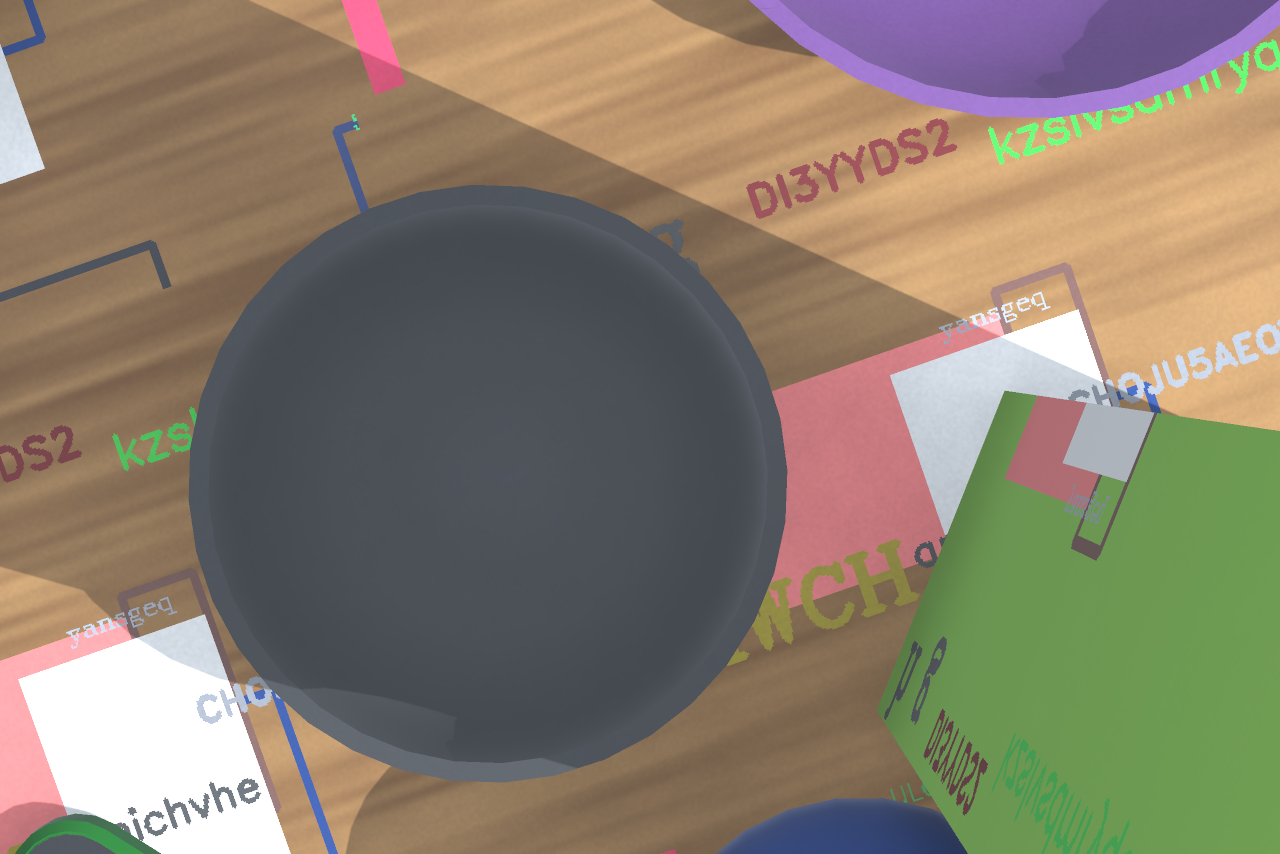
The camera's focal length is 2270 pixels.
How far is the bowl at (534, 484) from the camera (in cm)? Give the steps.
True size ~ 9.1 cm
Endpoints: (189, 472), (785, 494)
Size in the image = sqrt((785 - 189)**2 + (494 - 472)**2) = 596 px
Distance from the camera = focal length * true size / size in the image = 2270 * 9.1 / 596 = 34.7 cm
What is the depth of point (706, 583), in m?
0.359
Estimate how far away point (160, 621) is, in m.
0.376
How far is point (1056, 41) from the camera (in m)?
0.359
